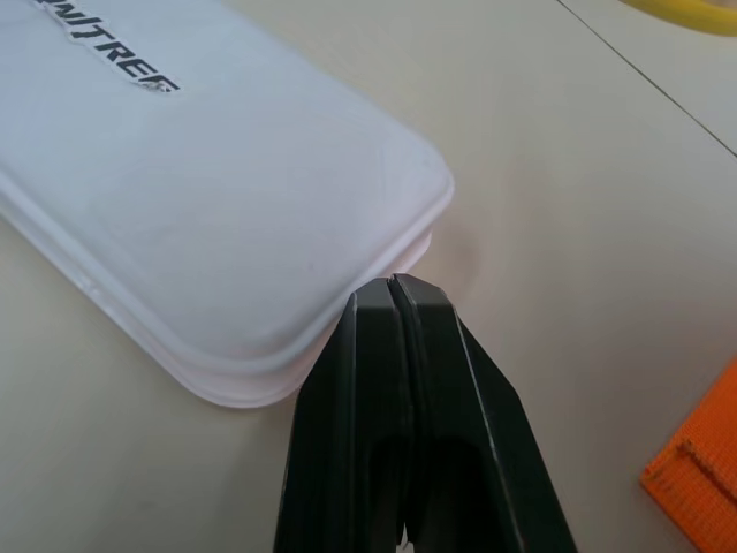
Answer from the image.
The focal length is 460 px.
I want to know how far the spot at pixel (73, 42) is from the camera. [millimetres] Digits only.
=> 117
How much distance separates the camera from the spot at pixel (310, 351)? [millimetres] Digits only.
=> 89
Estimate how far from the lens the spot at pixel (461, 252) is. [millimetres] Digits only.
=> 131
